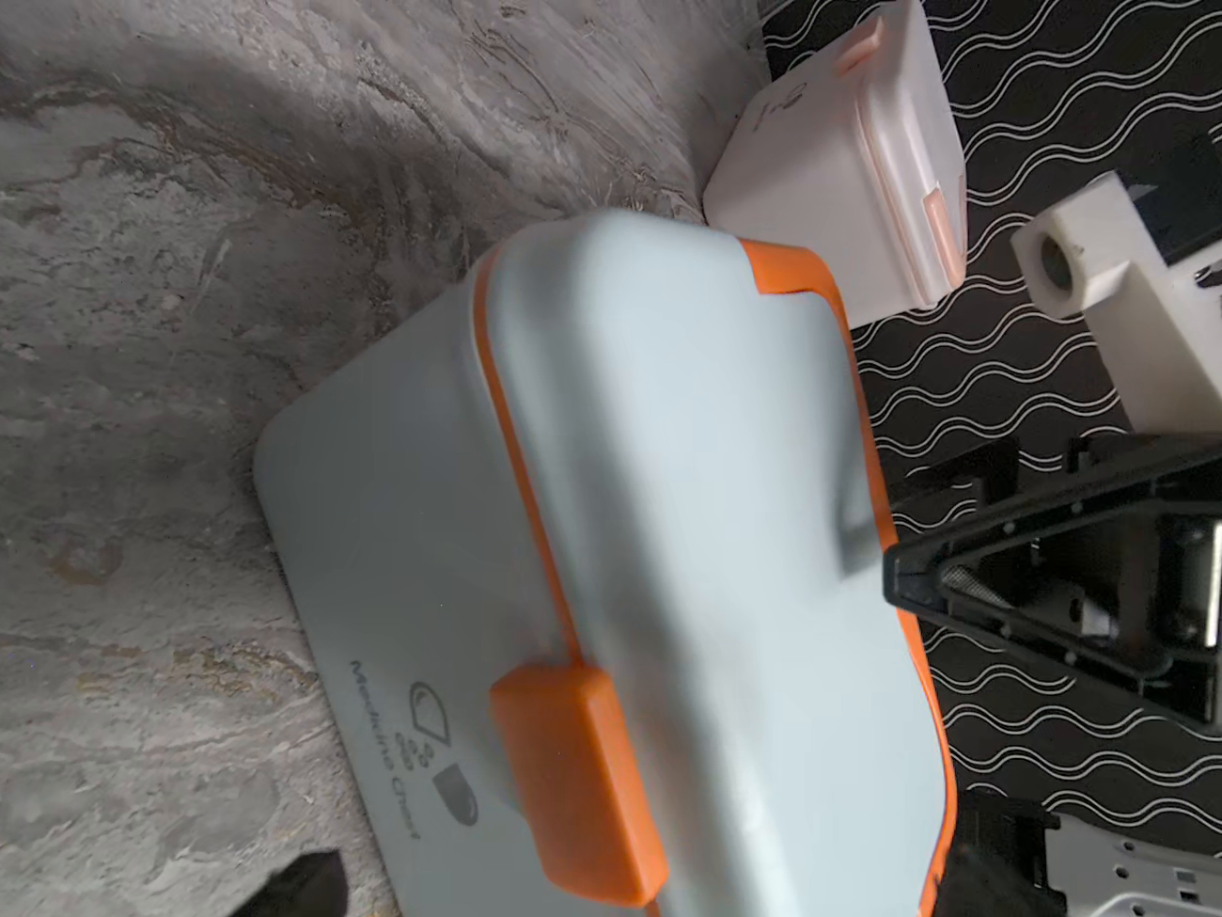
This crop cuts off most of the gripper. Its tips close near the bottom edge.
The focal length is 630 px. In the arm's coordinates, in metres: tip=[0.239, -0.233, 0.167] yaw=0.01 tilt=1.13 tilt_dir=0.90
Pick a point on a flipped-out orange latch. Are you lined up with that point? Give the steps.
Flipped-out orange latch: pixel (559, 719)
Where the gripper would land if it went straight down: (225, 824)
Gap right in the picture ≈ 0.015 m
Gap up in the picture ≈ 0.025 m
Picture right, in the arm's axes = (cos(yaw), sin(yaw)) = (cos(0.01), sin(0.01)) = (1.000, 0.010)
Picture up, in the arm's axes = (-sin(yaw), cos(yaw)) = (-0.010, 1.000)
Move = gap right × picture right + gap up × picture up = 0.015 × (1.000, 0.010) + 0.025 × (-0.010, 1.000) = (0.015, 0.025) m
New position = tip + move = (0.239, -0.233) + (0.015, 0.025) = (0.254, -0.208) m
Distance to move = √(0.015² + 0.025²) = 0.029 m
Lined up (within 0.02 m)? 0.029 ≥ 0.02, so no
